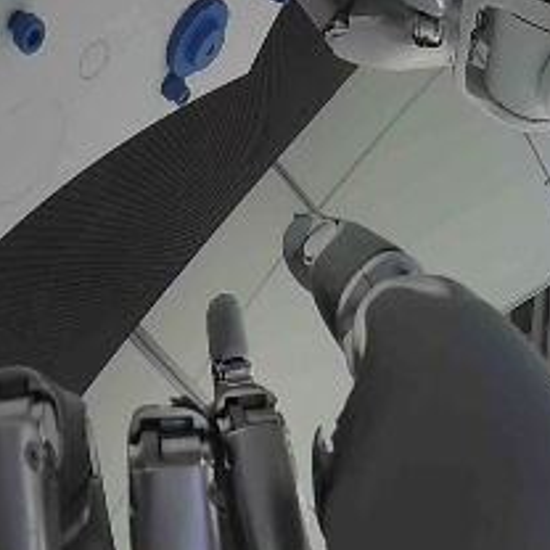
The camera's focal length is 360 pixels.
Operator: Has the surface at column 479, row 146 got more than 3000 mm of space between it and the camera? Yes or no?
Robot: No
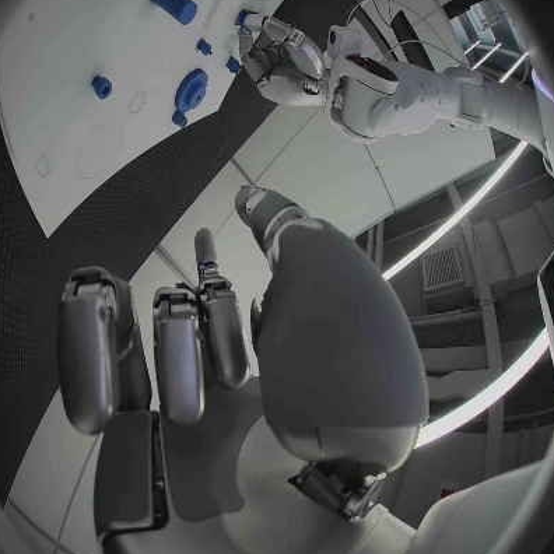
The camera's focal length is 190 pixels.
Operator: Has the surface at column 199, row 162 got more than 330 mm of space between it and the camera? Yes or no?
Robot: Yes
